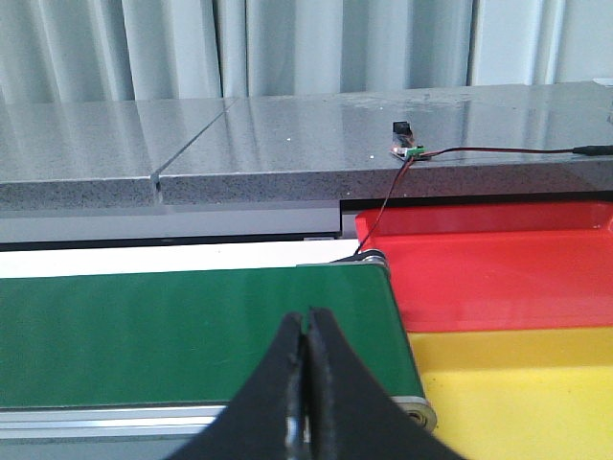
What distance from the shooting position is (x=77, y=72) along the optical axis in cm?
119.0

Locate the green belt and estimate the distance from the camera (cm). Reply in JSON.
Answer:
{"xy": [192, 330], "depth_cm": 32.8}

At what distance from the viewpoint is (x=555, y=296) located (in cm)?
45.8

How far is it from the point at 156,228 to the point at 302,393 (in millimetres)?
565

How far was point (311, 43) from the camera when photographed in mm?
1155

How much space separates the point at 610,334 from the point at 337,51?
926mm

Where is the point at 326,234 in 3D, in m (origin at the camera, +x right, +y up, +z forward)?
(0.030, -0.020, 0.617)

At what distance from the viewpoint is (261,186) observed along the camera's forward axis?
57.0cm

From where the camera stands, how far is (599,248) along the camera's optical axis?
0.543 meters

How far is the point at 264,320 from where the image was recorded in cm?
33.5

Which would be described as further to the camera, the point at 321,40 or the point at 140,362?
the point at 321,40

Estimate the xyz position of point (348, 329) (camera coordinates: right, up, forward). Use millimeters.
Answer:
(30, -75, 321)

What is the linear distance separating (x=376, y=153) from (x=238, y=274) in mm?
300

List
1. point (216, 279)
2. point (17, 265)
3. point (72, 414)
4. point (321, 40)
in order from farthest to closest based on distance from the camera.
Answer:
1. point (321, 40)
2. point (17, 265)
3. point (216, 279)
4. point (72, 414)

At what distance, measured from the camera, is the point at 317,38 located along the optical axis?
114.7cm

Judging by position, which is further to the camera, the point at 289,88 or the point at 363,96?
the point at 289,88

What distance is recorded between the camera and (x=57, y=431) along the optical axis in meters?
0.271

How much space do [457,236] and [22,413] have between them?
483mm
